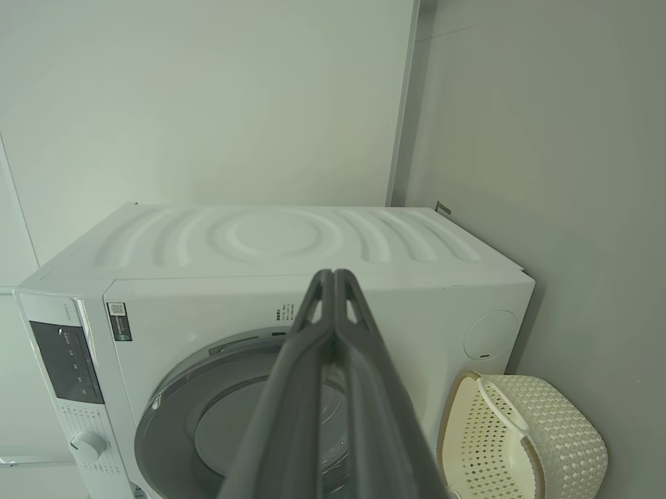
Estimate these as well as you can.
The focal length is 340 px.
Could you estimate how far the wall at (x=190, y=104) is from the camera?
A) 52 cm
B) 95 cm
B
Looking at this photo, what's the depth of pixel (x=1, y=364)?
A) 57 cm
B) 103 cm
B
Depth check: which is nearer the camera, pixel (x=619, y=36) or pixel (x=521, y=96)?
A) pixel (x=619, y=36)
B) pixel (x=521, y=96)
A
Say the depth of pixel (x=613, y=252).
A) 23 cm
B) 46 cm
B
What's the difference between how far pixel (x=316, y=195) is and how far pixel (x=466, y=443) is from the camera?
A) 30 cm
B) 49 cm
B
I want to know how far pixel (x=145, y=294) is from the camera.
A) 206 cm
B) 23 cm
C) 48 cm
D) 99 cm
C
